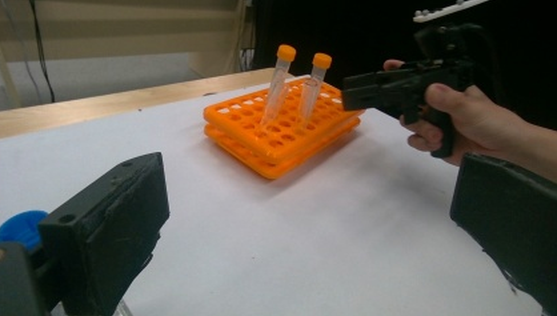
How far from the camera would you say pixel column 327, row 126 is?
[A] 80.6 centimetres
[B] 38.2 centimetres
[B]
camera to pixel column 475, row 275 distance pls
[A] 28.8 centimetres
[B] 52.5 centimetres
[A]
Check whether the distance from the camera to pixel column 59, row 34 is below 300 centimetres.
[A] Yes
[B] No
[A]
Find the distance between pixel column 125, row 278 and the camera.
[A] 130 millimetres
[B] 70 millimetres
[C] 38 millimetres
[B]
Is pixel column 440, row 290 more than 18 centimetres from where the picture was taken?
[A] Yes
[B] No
[A]
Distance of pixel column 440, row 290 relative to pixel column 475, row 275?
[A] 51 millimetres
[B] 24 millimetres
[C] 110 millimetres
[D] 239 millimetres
[A]
